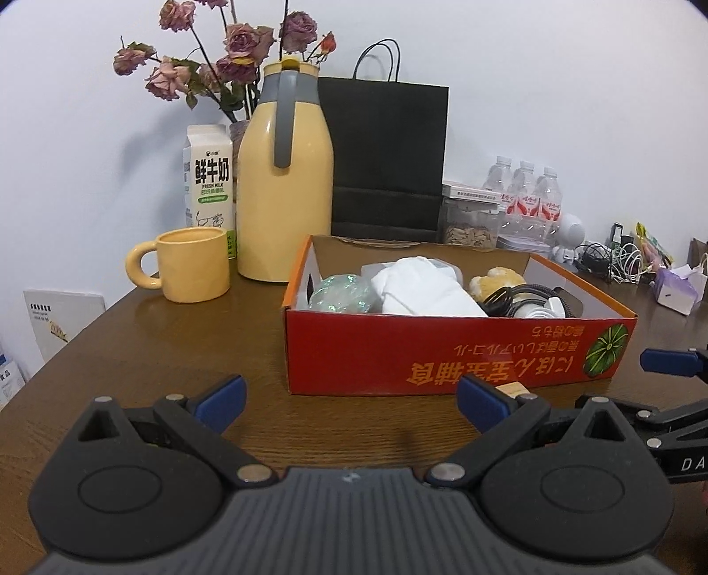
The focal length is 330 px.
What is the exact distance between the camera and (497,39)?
0.52m

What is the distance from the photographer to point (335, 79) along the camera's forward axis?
48.4 cm

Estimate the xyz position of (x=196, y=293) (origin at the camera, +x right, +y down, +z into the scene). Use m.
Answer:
(-0.187, -0.003, 0.369)

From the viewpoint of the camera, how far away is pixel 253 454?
0.18 metres

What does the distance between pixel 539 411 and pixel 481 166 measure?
0.68 m

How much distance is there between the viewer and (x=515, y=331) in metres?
0.22

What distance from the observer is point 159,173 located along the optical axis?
2.012 ft

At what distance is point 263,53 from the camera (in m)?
0.39

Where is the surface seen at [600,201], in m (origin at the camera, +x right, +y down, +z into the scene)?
(0.652, -0.247, 0.660)

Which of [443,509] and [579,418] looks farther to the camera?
[579,418]

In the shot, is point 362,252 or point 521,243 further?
point 521,243

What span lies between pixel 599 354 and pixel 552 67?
0.71 metres

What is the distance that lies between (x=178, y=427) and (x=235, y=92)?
1.882ft

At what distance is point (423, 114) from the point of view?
494 mm

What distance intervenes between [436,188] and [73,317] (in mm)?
1023

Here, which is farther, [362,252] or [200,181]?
[200,181]

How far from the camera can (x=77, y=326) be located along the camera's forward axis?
733 millimetres

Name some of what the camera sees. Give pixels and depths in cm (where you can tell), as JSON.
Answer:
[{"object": "yellow plush toy", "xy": [498, 279]}, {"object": "tissue box", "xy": [679, 288]}, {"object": "yellow thermos jug", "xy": [286, 177], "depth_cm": 39.3}, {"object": "black paper bag", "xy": [385, 155], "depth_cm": 52.8}, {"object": "white cloth", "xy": [425, 288], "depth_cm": 26.4}, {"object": "milk carton", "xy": [208, 182], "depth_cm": 47.2}]
